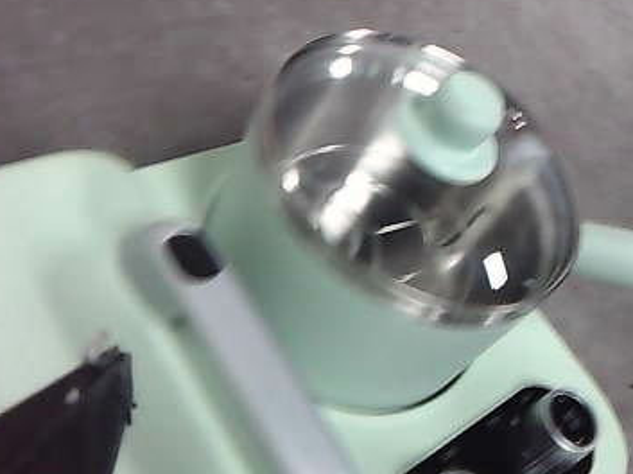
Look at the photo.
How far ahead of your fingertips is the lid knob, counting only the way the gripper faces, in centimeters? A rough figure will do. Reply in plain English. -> 21 centimeters more.
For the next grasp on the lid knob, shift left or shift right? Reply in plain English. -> I'd say right.
